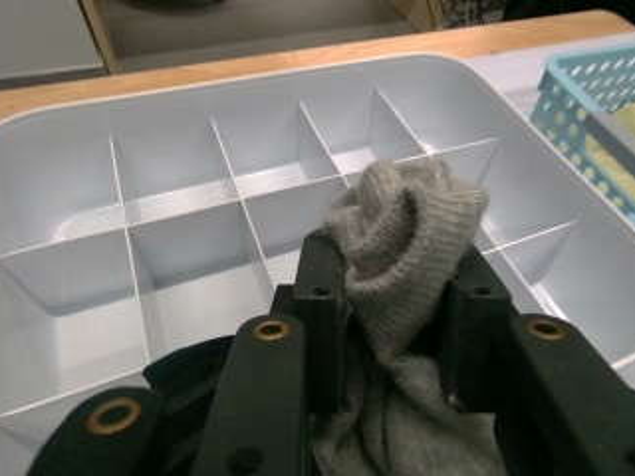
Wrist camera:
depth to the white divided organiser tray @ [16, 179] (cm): 25.1
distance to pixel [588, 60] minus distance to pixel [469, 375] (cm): 24.7
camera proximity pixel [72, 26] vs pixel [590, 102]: pixel [590, 102]
